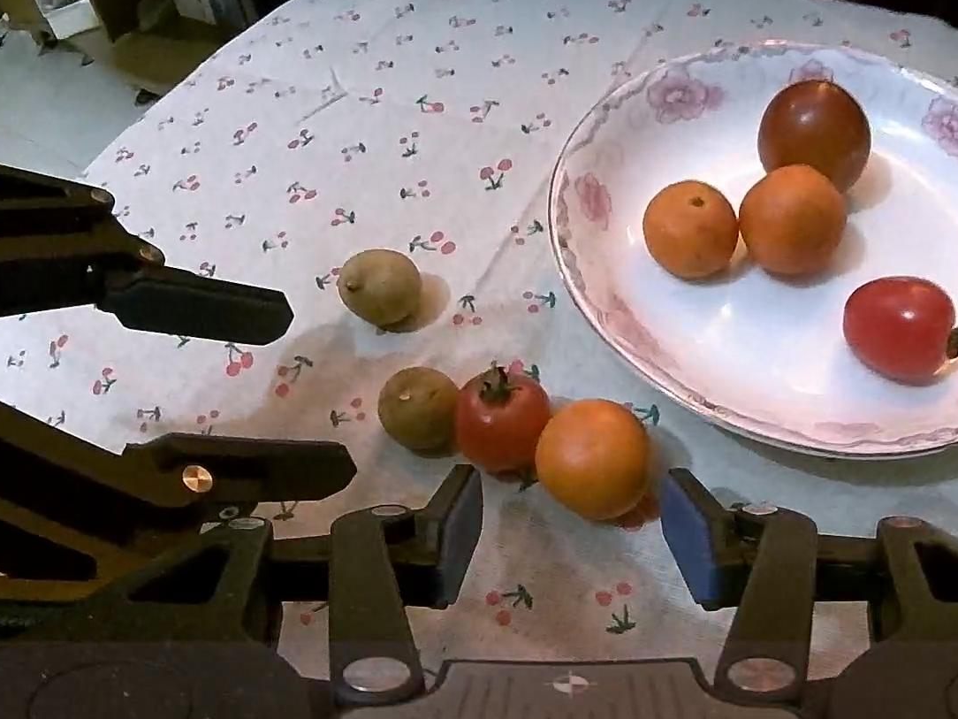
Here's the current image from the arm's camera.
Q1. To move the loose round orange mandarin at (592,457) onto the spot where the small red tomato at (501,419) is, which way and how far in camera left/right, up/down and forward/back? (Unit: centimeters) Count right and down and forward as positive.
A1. (-2.4, -0.7, +1.3)

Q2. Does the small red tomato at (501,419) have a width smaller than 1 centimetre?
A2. Nope.

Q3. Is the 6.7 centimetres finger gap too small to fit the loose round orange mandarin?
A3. Nope.

